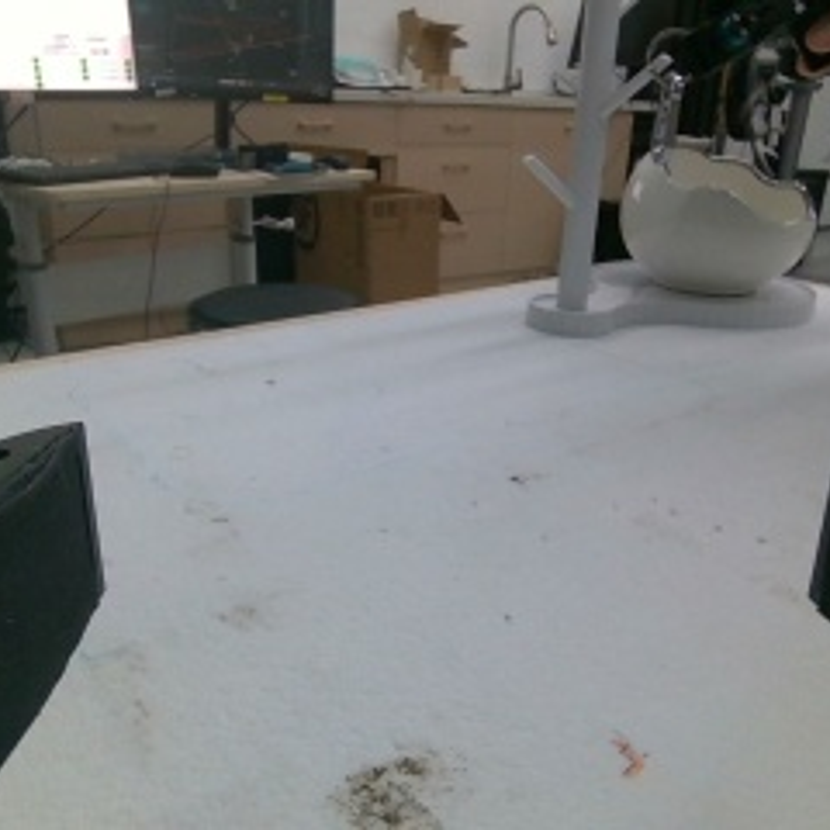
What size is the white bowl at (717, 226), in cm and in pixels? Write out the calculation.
Real size ≈ 13.0 cm
Edges: (622, 205), (807, 248)
Size in the image = √((807 - 622)² + (248 - 205)²) = 190 px
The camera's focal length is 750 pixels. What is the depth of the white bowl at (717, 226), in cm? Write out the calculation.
Depth = focal length · real size / size in the image = 750 · 13.0 / 190 = 51.3 cm
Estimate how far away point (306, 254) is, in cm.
257.8
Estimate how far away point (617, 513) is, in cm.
27.6
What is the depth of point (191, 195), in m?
1.451
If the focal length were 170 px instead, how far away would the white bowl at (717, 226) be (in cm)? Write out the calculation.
Depth = focal length · real size / size in the image = 170 · 13.0 / 190 = 11.6 cm
